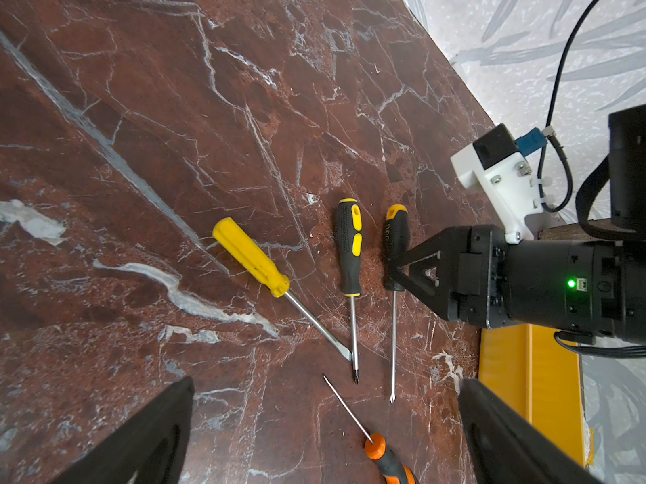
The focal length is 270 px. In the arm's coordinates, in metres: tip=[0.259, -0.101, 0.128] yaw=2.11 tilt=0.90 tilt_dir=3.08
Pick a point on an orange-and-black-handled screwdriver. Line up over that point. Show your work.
Orange-and-black-handled screwdriver: pixel (383, 454)
Where the gripper would land: (224, 351)
Gap right in the picture ≈ 0.136 m
Gap up in the picture ≈ -0.087 m
Picture right, in the arm's axes = (cos(yaw), sin(yaw)) = (cos(2.11), sin(2.11)) = (-0.513, 0.858)
Picture up, in the arm's axes = (-sin(yaw), cos(yaw)) = (-0.858, -0.513)
Move = gap right × picture right + gap up × picture up = 0.136 × (-0.513, 0.858) + (-0.087) × (-0.858, -0.513) = (0.005, 0.161) m
Target = tip + move = (0.259, -0.101) + (0.005, 0.161) = (0.264, 0.060) m
Length of the move = √(0.005² + 0.161²) = 0.161 m
Lined up before moving (within 0.02 m)? 0.161 ≥ 0.02, so no
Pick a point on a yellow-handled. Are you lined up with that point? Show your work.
Yellow-handled: pixel (232, 237)
Where the gripper would land: (224, 351)
Gap right in the picture ≈ -0.006 m, ignoring height (the point only appears right of the landing spot because of the viewpoint)
Gap up in the picture ≈ 0.072 m
Picture right, in the arm's axes = (cos(yaw), sin(yaw)) = (cos(2.11), sin(2.11)) = (-0.513, 0.858)
Picture up, in the arm's axes = (-sin(yaw), cos(yaw)) = (-0.858, -0.513)
Move = gap right × picture right + gap up × picture up = -0.006 × (-0.513, 0.858) + 0.072 × (-0.858, -0.513) = (-0.059, -0.042) m
Target = tip + move = (0.259, -0.101) + (-0.059, -0.042) = (0.200, -0.143) m
Length of the move = √((-0.059)² + (-0.042)²) = 0.072 m
Lined up (within 0.02 m)? 0.072 ≥ 0.02, so no
